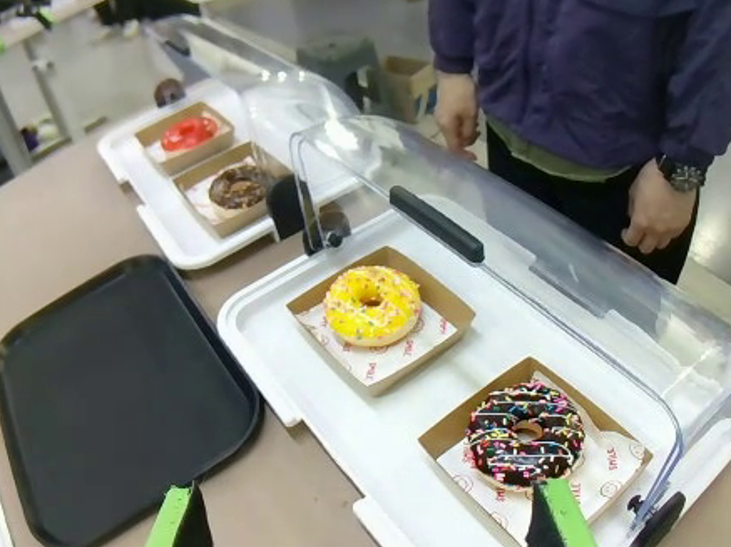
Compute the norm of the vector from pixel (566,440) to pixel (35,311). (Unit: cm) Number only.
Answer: 63.4
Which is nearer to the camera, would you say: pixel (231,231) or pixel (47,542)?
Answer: pixel (47,542)
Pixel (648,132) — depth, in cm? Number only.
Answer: 67.0
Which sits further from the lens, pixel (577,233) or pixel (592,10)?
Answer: pixel (592,10)
